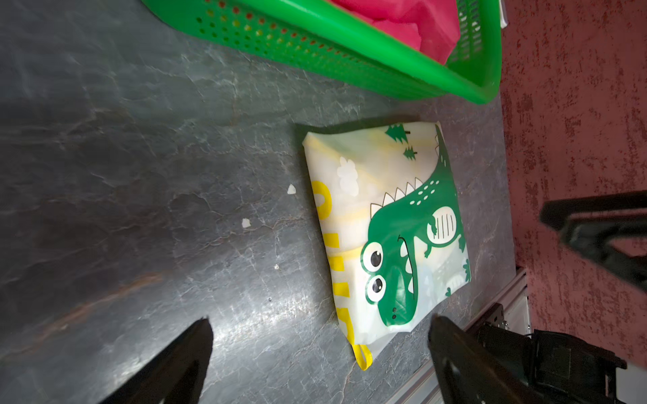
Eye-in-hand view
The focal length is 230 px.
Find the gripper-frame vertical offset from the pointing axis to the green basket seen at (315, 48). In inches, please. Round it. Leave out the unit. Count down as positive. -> -4
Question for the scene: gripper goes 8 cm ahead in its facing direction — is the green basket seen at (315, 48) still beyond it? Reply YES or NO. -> YES
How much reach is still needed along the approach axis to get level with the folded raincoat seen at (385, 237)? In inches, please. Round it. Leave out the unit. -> 5
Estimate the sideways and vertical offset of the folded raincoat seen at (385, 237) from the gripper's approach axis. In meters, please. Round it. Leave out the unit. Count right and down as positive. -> (+0.06, +0.04)
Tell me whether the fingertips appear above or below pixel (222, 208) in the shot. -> below
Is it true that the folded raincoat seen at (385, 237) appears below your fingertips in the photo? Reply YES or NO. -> NO
